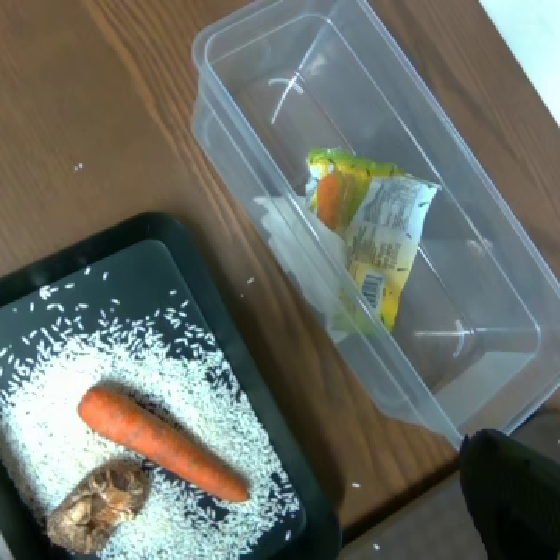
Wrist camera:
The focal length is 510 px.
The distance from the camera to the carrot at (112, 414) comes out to 0.33 metres.
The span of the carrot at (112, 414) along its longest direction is 0.13 metres.
